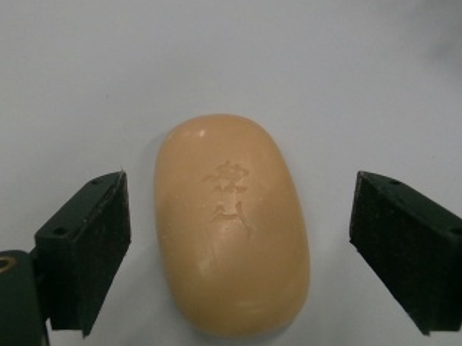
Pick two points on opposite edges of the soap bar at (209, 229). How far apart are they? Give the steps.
Actual size ≈ 5.6 cm
Opposite edges: (159, 241), (299, 209)
Apparent size = sqrt((299 - 159)^2 + (241 - 209)^2) = 144 px
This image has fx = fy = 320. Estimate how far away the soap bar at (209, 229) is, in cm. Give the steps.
Distance = focal length * actual size / apparent size = 320 * 5.6 / 144 = 12.4 cm
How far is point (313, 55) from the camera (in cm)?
19.2
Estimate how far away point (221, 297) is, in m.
0.11
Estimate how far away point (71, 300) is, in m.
0.07
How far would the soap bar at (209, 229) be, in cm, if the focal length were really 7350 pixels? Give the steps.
Distance = focal length * actual size / apparent size = 7350 * 5.6 / 144 = 285.8 cm
